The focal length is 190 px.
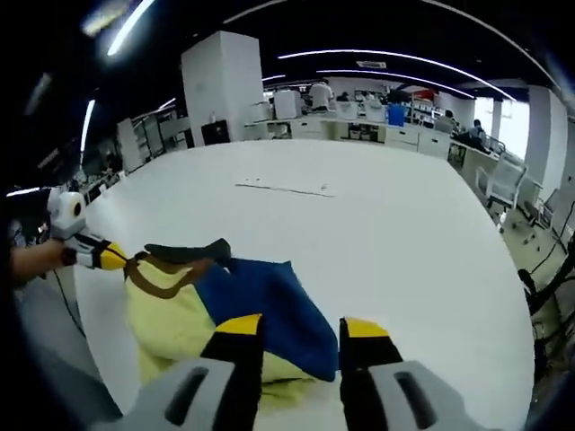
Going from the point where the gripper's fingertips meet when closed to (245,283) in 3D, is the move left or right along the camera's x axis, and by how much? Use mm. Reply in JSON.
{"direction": "left", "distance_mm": 73}

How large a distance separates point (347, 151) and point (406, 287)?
660mm

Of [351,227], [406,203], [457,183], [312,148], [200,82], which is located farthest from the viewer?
[200,82]

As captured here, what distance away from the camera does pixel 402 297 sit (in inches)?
8.10

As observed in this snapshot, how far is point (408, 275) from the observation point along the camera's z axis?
0.764 ft

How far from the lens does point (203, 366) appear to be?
0.052m

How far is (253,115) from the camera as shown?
223.9 cm

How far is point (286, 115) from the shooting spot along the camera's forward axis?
2114 mm

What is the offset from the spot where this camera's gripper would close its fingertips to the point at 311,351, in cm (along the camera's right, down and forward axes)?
(0.1, 5.7, 2.1)

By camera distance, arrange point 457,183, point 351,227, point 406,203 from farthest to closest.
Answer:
point 457,183, point 406,203, point 351,227

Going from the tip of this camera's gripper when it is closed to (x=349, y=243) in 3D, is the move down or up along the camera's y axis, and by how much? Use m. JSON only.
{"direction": "up", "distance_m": 0.033}

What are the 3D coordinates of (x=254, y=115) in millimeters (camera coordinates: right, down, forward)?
(-602, -1591, 2233)

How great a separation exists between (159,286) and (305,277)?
195mm

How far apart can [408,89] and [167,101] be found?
7.505 m

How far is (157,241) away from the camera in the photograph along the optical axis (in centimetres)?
33.8

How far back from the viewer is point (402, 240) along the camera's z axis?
0.291m

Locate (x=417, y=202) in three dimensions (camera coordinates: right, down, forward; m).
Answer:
(0.284, -0.065, 0.383)

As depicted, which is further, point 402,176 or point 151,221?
point 402,176

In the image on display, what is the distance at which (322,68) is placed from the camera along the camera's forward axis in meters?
4.484

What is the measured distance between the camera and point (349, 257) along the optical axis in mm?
273

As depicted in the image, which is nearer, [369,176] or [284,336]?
[284,336]

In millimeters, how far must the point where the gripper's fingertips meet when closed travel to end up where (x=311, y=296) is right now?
101

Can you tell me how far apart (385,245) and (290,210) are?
7.81 inches

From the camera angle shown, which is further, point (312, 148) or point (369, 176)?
point (312, 148)

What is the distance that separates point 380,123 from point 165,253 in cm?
225.2

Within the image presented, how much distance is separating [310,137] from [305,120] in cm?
23.0

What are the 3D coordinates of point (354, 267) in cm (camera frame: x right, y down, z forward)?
(8.0, 5.3, 25.7)
